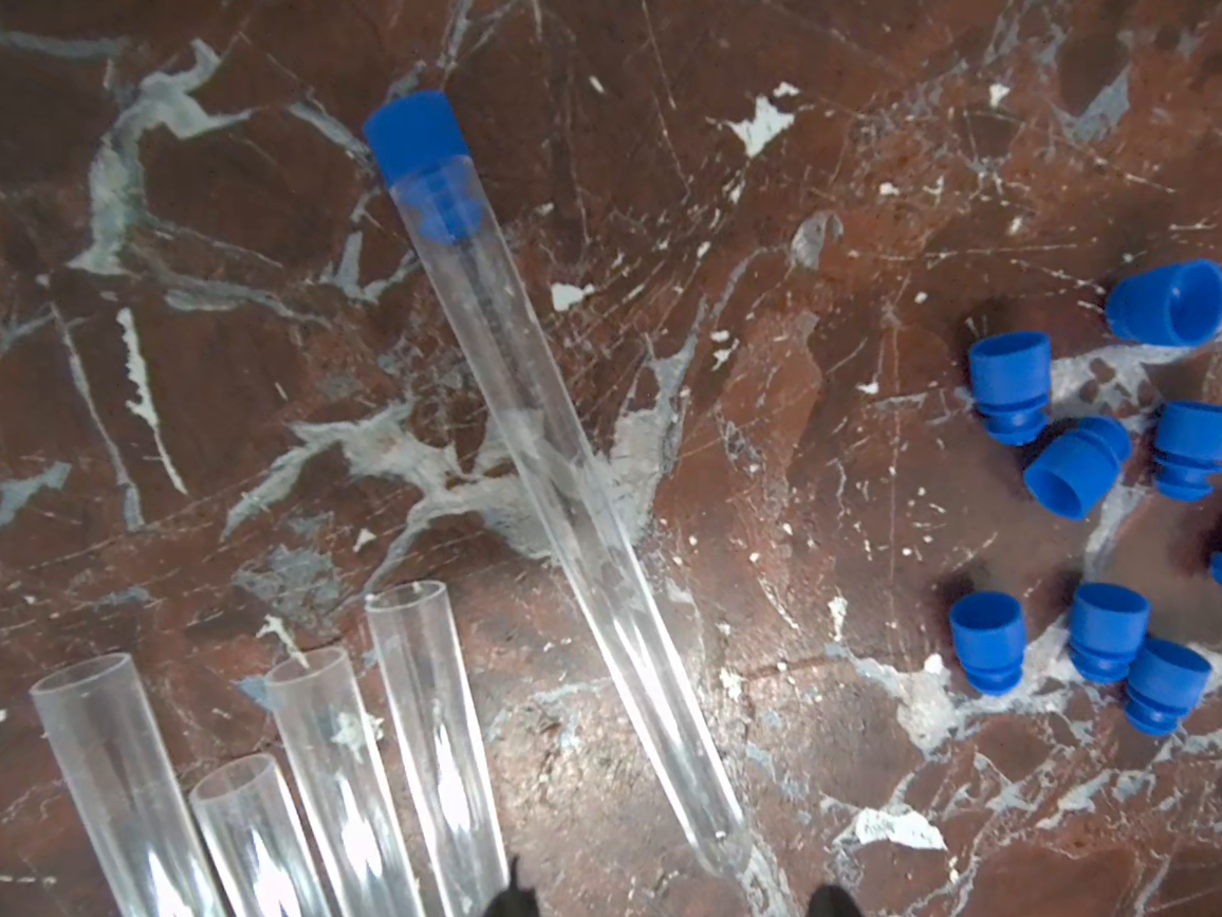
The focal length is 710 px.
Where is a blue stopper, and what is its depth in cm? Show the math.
Position in the image: (415, 149)
Edges: (391, 188), (468, 152)
Apparent span = sqrt((468 - 391)**2 + (188 - 152)**2) = 85 px
Physical span ~ 1.4 cm
Depth = focal length * physical span / apparent span = 710 * 1.4 / 85 = 11.7 cm
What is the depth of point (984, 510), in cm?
16.9
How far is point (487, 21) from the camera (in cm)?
12.9
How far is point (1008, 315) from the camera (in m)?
0.160
